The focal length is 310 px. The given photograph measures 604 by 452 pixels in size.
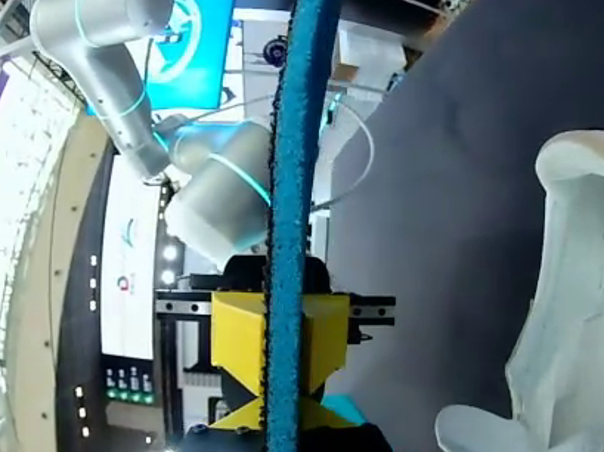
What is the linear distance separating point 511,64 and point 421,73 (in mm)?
216

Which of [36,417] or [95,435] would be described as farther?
[95,435]

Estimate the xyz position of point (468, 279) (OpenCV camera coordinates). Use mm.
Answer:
(189, 54, 313)

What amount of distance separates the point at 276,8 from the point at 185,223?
1.72 metres

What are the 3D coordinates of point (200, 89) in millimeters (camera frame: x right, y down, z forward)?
(-428, -612, 1225)

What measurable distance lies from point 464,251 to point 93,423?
705.8 cm

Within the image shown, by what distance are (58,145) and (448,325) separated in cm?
628.7

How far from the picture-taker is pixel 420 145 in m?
0.45

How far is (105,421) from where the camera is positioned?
14.977 ft

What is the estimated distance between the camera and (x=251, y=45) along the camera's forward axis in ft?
9.96

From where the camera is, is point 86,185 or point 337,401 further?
point 86,185

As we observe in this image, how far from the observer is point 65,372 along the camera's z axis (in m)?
4.07

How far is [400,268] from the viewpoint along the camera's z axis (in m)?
0.49

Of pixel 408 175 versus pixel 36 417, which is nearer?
pixel 408 175

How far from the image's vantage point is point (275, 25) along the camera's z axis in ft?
9.02

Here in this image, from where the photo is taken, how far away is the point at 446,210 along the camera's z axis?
1.229 ft

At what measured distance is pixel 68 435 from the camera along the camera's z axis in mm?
3686
